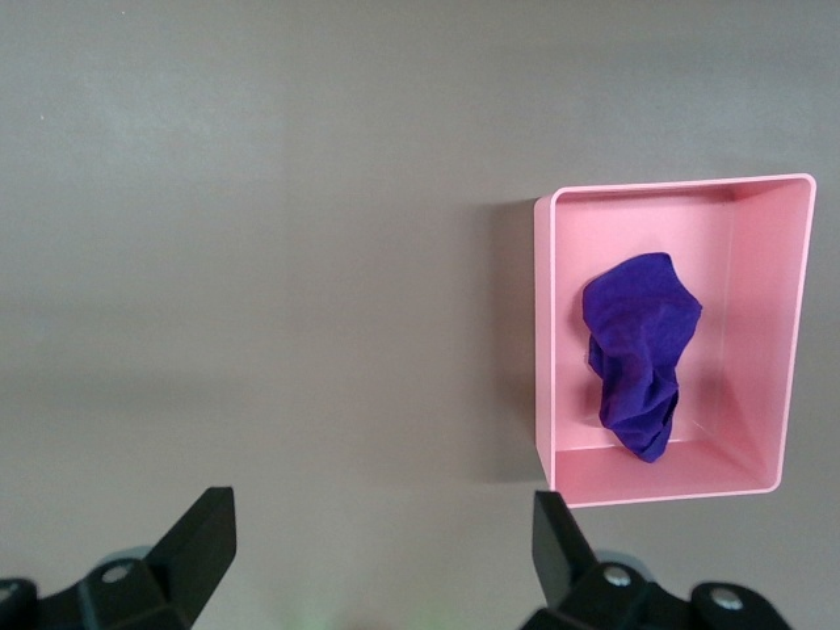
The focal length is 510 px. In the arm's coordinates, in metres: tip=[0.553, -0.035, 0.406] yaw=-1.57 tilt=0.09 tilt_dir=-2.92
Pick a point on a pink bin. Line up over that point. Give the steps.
Pink bin: pixel (545, 341)
Spot straight below the gripper: (402, 296)
Gap right in the picture ≈ 0.147 m
Gap up in the picture ≈ -0.042 m
Picture right, in the arm's axes = (cos(yaw), sin(yaw)) = (cos(-1.57), sin(-1.57)) = (0.001, -1.000)
Picture up, in the arm's axes = (-sin(yaw), cos(yaw)) = (1.000, 0.001)
Move = gap right · picture right + gap up · picture up = 0.147 · (0.001, -1.000) + (-0.042) · (1.000, 0.001) = (-0.042, -0.147) m
Target = tip + move = (0.553, -0.035) + (-0.042, -0.147) = (0.511, -0.182) m
Distance to move = √((-0.042)² + (-0.147)²) = 0.153 m
Lined up before the move (within 0.02 m)? 0.153 ≥ 0.02, so no
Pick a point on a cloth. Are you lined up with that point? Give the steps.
Cloth: pixel (639, 349)
Spot straight below the gripper: (402, 296)
Gap right in the picture ≈ 0.245 m
Gap up in the picture ≈ -0.051 m
Picture right, in the arm's axes = (cos(yaw), sin(yaw)) = (cos(-1.57), sin(-1.57)) = (0.001, -1.000)
Picture up, in the arm's axes = (-sin(yaw), cos(yaw)) = (1.000, 0.001)
Move = gap right · picture right + gap up · picture up = 0.245 · (0.001, -1.000) + (-0.051) · (1.000, 0.001) = (-0.051, -0.245) m
Target = tip + move = (0.553, -0.035) + (-0.051, -0.245) = (0.502, -0.280) m
Distance to move = √((-0.051)² + (-0.245)²) = 0.250 m
Lined up (within 0.02 m)? 0.250 ≥ 0.02, so no
